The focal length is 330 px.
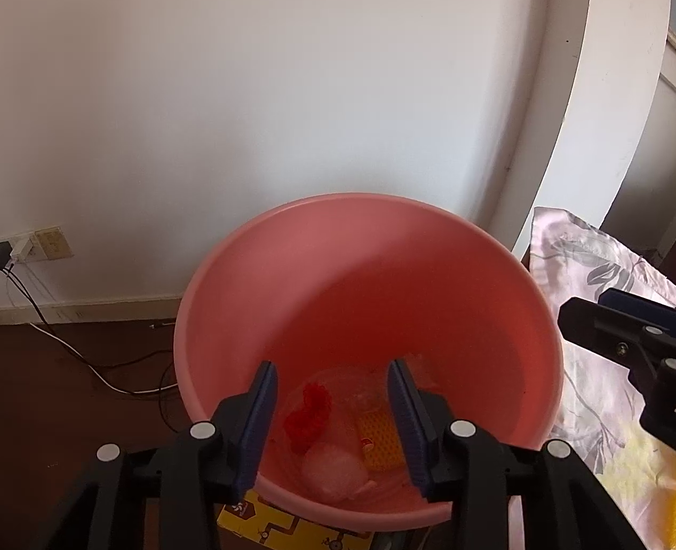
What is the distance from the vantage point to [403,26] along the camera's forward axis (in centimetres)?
39.9

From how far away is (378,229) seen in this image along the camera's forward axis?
0.259 metres

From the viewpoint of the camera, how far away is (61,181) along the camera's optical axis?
0.465 meters

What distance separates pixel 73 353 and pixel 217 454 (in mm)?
929

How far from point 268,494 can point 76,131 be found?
25.26 inches

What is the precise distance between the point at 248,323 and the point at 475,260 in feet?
0.566

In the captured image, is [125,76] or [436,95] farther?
[436,95]

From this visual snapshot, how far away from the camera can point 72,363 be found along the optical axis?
64.7 centimetres

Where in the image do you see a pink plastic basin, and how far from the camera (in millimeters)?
[444, 297], 261 millimeters

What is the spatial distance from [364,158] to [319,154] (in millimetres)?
82

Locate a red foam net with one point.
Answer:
(307, 409)

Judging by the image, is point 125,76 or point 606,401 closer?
point 606,401

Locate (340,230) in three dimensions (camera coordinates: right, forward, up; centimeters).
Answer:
(0.2, 25.6, 3.5)

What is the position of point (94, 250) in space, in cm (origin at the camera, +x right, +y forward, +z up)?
(-55.4, 59.8, 6.1)

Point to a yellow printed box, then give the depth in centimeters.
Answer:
[295, 527], 26.3 centimeters

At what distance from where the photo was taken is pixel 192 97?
1.431 feet

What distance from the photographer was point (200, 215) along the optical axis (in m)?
0.600

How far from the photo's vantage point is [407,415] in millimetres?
89

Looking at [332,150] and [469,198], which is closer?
[332,150]

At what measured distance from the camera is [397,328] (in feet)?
1.021
